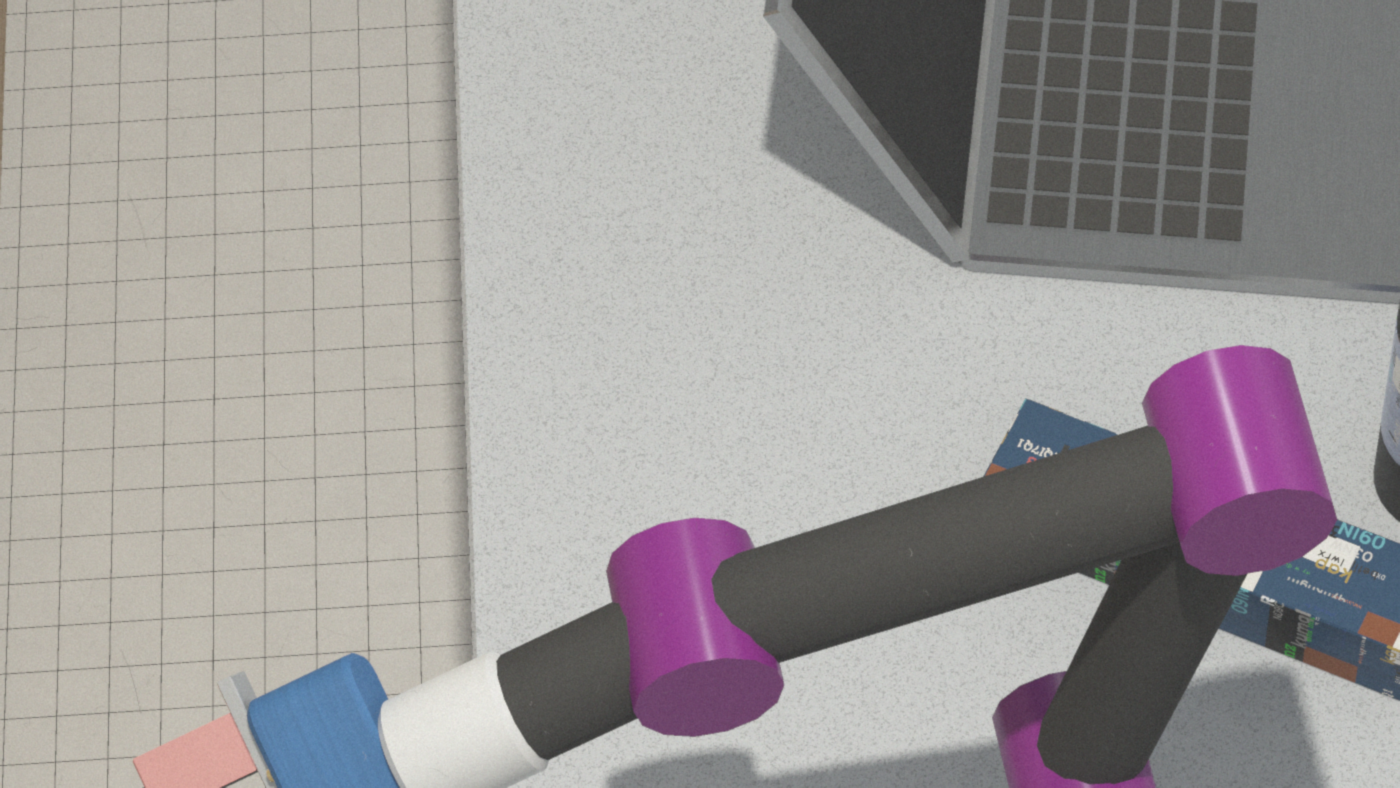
Pixel (797, 671) sits 1.98m from the camera.
Pixel (778, 219) lies at a distance from pixel (73, 241) of about 0.94m.
A straight line from pixel (964, 565) to pixel (797, 671) would be 0.33m long.
The camera sees pixel (73, 241) at a depth of 2.94m.
